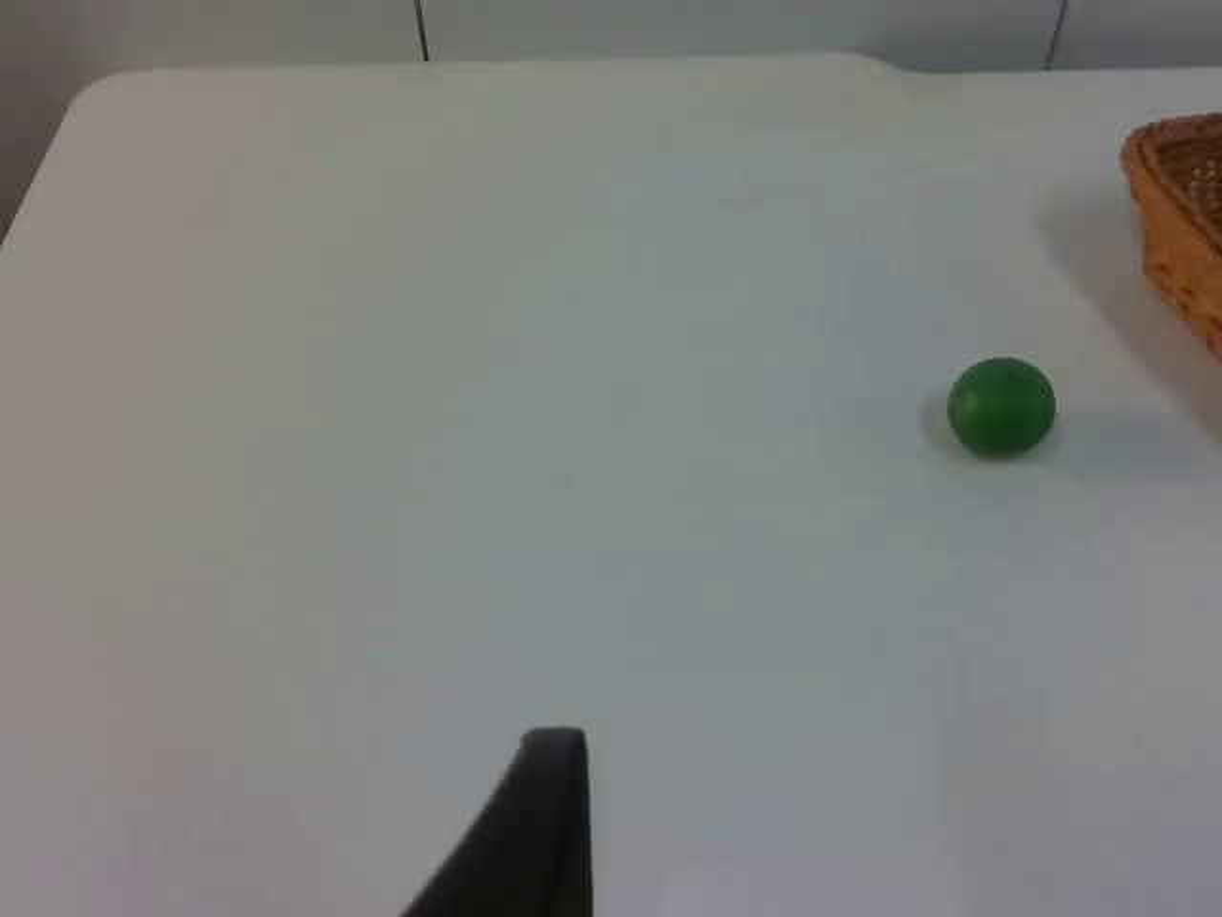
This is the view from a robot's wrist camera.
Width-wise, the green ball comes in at four centimetres.
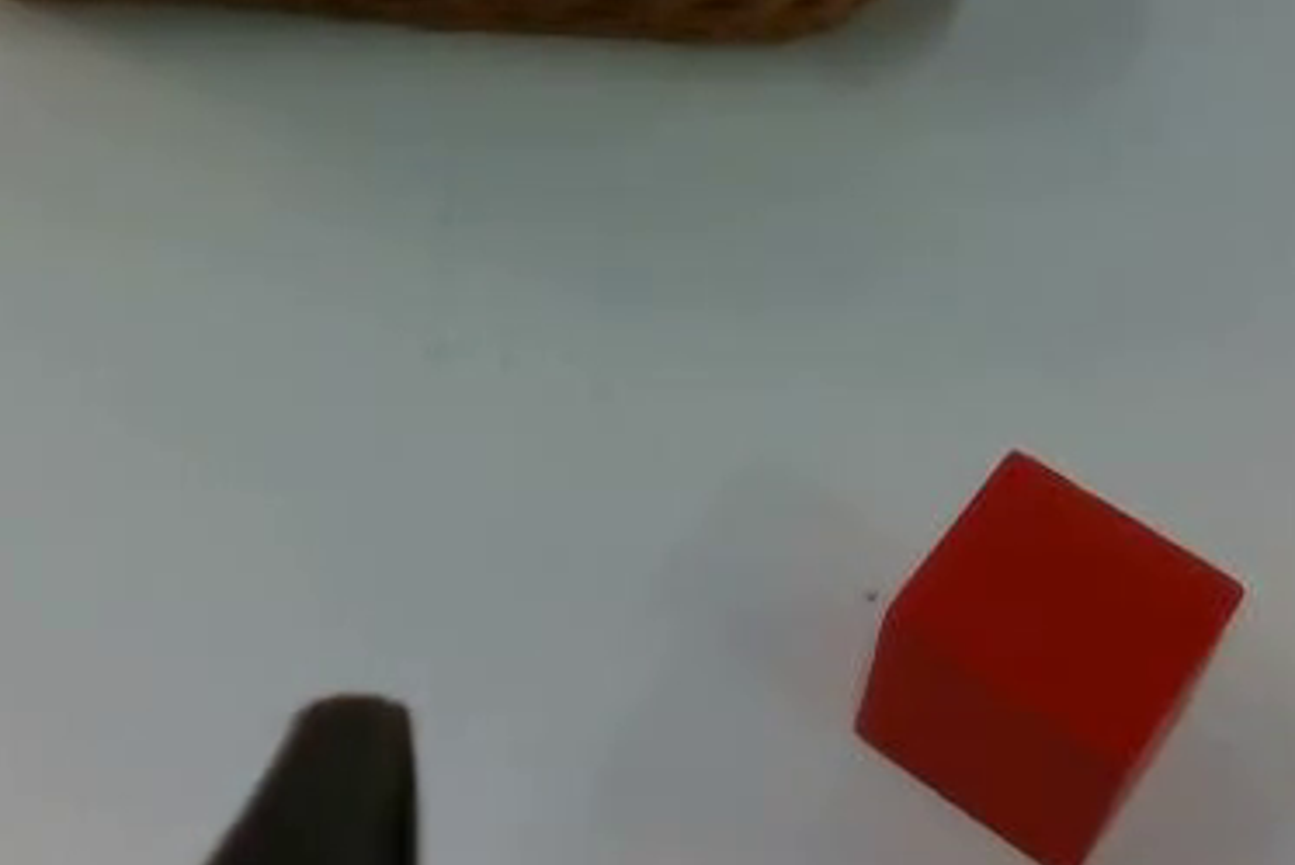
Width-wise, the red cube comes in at five centimetres.
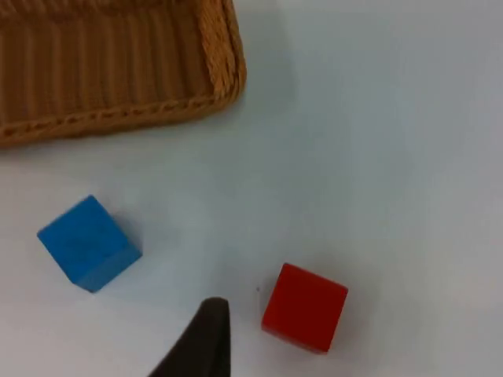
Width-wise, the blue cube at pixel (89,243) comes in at five centimetres.
